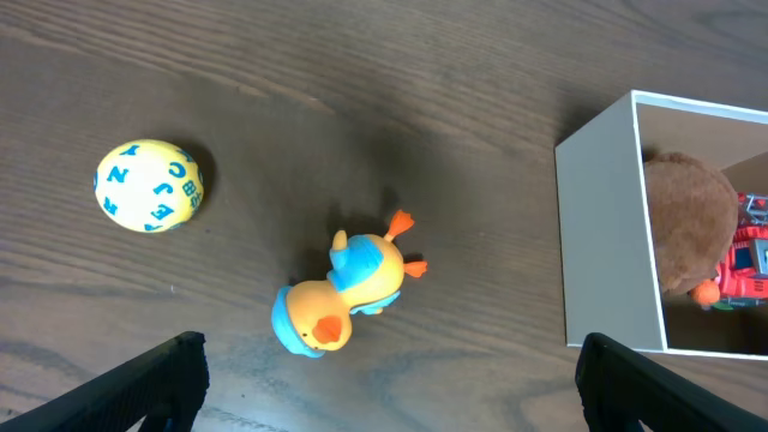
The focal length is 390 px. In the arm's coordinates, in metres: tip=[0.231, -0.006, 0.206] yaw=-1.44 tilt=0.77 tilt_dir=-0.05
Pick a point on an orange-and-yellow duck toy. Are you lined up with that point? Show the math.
Orange-and-yellow duck toy: pixel (316, 305)
Where the gripper would land if lowered straight down: (339, 342)
Offset right in the picture ≈ -0.017 m
Offset up in the picture ≈ 0.023 m
Picture right, in the arm's axes = (cos(yaw), sin(yaw)) = (cos(-1.44), sin(-1.44)) = (0.130, -0.991)
Picture up, in the arm's axes = (-sin(yaw), cos(yaw)) = (0.991, 0.130)
Move = offset right × picture right + offset up × picture up = -0.017 × (0.130, -0.991) + 0.023 × (0.991, 0.130) = (0.021, 0.020) m
Target = tip + move = (0.231, -0.006) + (0.021, 0.020) = (0.252, 0.014) m
Length of the move = √(0.021² + 0.020²) = 0.029 m
Lined up (within 0.02 m)? 0.029 ≥ 0.02, so no
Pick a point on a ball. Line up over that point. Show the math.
Ball: pixel (148, 178)
Where the gripper would land if lowered straight down: (339, 342)
Offset right in the picture ≈ -0.128 m
Offset up in the picture ≈ 0.099 m
Picture right, in the arm's axes = (cos(yaw), sin(yaw)) = (cos(-1.44), sin(-1.44)) = (0.130, -0.991)
Picture up, in the arm's axes = (-sin(yaw), cos(yaw)) = (0.991, 0.130)
Move = offset right × picture right + offset up × picture up = -0.128 × (0.130, -0.991) + 0.099 × (0.991, 0.130) = (0.081, 0.140) m
Target = tip + move = (0.231, -0.006) + (0.081, 0.140) = (0.312, 0.134) m
Length of the move = √(0.081² + 0.140²) = 0.162 m
Lined up to begin with (within 0.02 m)? 0.162 ≥ 0.02, so no
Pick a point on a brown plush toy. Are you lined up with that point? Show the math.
Brown plush toy: pixel (689, 190)
Where the gripper would land if lowered straight down: (339, 342)
Offset right in the picture ≈ 0.257 m
Offset up in the picture ≈ 0.113 m
Picture right, in the arm's axes = (cos(yaw), sin(yaw)) = (cos(-1.44), sin(-1.44)) = (0.130, -0.991)
Picture up, in the arm's axes = (-sin(yaw), cos(yaw)) = (0.991, 0.130)
Move = offset right × picture right + offset up × picture up = 0.257 × (0.130, -0.991) + 0.113 × (0.991, 0.130) = (0.145, -0.240) m
Target = tip + move = (0.231, -0.006) + (0.145, -0.240) = (0.376, -0.246) m
Length of the move = √(0.145² + (-0.240)²) = 0.280 m
Lined up (within 0.02 m)? 0.280 ≥ 0.02, so no
